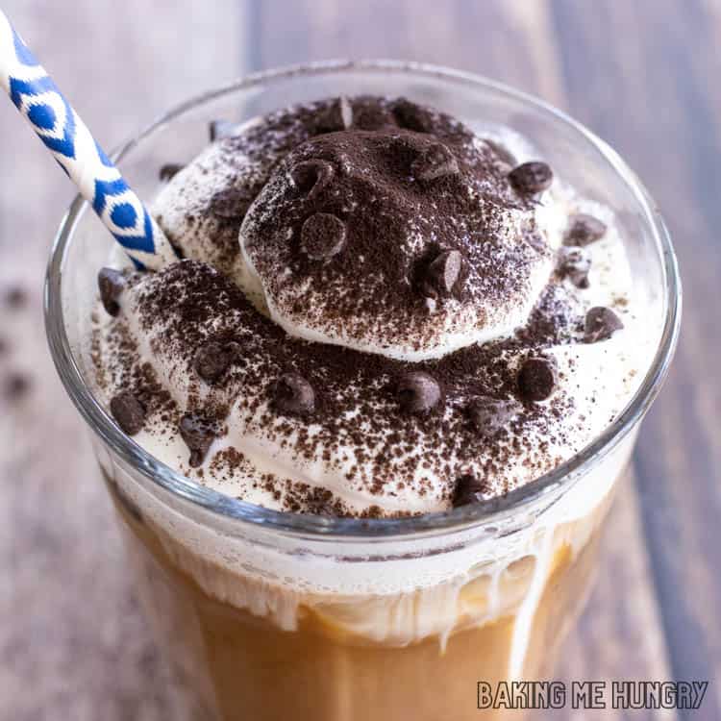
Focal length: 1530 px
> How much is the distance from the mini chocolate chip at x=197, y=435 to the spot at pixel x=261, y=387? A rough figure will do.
0.01 metres
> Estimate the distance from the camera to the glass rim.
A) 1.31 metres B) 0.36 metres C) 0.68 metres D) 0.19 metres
D
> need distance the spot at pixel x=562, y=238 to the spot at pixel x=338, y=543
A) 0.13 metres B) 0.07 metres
B
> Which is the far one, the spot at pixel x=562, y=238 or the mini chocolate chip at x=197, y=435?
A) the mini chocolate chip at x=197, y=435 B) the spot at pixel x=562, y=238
B
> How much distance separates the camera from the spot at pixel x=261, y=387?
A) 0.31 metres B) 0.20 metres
B
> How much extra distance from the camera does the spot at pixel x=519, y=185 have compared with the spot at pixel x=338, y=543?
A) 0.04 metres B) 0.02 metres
A
